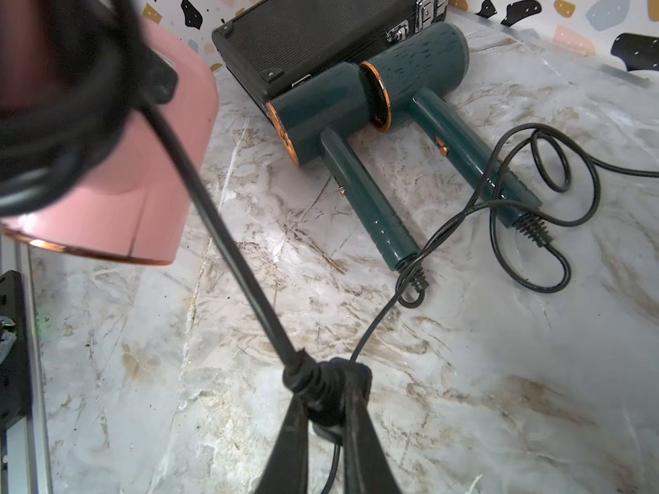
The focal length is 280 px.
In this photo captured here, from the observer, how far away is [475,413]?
0.213 meters

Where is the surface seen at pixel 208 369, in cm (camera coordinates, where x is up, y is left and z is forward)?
(-11.1, 11.9, 27.1)

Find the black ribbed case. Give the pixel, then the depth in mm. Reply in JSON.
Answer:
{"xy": [322, 30], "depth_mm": 360}

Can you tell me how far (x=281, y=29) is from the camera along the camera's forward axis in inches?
15.10

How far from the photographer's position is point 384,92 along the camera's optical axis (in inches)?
11.44

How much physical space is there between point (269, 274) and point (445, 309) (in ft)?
0.580

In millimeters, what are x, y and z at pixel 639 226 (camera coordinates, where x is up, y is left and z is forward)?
(17, -271, 245)

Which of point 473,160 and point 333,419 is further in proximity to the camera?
point 473,160

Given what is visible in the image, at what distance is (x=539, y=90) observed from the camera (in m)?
0.328

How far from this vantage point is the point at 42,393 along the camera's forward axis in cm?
29.7

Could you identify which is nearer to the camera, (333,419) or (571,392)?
(333,419)

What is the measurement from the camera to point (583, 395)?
20.5 cm

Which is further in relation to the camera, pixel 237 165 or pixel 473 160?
pixel 237 165

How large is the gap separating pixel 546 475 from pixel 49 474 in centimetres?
42.2

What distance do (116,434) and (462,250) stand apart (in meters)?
0.369

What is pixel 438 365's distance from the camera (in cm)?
23.2

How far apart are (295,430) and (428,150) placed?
31.7 cm

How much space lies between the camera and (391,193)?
31.0cm
